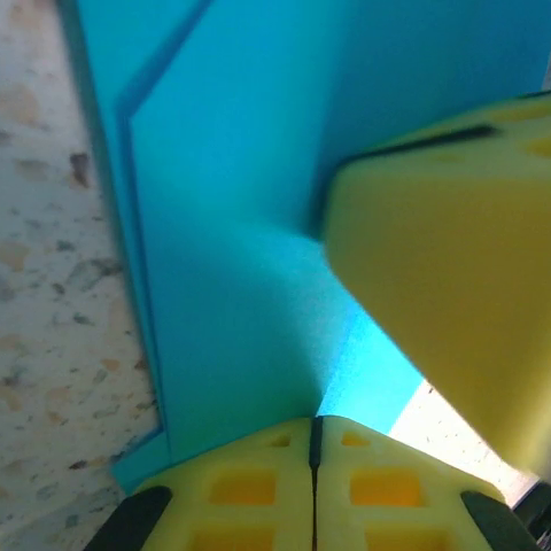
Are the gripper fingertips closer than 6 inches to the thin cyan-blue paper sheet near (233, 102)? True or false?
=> True
